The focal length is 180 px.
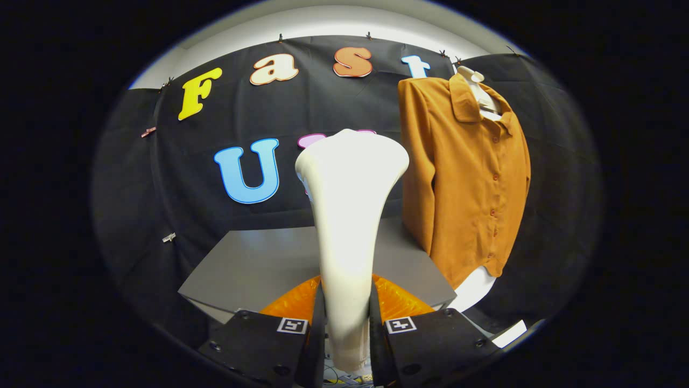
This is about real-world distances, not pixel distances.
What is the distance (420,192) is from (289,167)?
0.587m

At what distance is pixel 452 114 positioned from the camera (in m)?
0.259

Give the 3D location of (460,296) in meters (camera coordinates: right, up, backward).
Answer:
(0.330, -0.321, -0.367)

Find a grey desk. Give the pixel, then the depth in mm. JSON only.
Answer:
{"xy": [258, 269], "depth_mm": 289}

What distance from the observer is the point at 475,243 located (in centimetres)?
33.2

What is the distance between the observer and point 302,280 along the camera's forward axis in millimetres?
266

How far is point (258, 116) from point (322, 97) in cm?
29.2

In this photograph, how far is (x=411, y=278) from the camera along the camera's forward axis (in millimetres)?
250

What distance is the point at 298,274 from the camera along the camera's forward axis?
0.283m

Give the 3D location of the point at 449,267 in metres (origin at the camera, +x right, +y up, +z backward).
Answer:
(0.234, -0.174, -0.333)

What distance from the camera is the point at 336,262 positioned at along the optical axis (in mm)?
104

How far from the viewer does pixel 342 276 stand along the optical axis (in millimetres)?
102

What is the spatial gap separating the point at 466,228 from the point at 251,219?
0.843m

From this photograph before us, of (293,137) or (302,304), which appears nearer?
(302,304)

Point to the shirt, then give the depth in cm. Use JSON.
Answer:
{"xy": [468, 178], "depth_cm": 29.3}

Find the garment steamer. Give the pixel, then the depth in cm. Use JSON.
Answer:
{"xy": [350, 215], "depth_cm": 11.0}

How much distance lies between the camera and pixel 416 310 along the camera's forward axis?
0.076m

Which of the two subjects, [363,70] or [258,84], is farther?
[363,70]

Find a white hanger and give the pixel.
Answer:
(478, 92)

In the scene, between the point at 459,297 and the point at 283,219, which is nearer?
the point at 459,297
